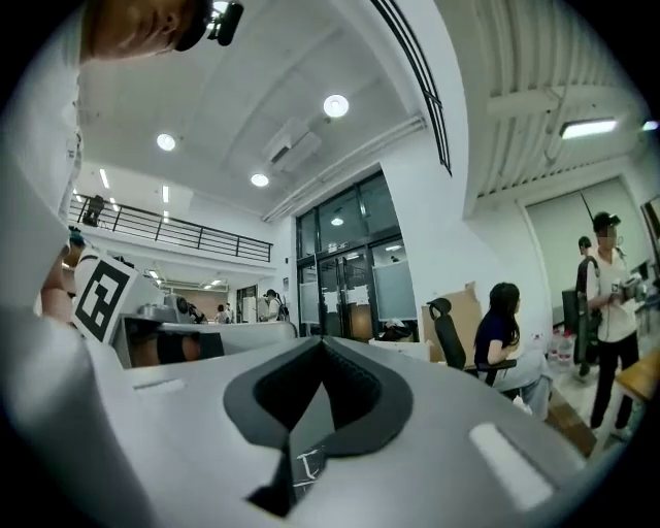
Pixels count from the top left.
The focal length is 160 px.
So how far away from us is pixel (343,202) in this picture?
about 4.72 meters
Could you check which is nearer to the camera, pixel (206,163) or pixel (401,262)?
pixel (401,262)
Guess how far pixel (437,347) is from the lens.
about 2.12 meters
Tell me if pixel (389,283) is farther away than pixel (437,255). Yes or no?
yes
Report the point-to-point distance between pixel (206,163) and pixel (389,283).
about 6.80 meters
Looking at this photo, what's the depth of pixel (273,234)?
about 6.38 meters
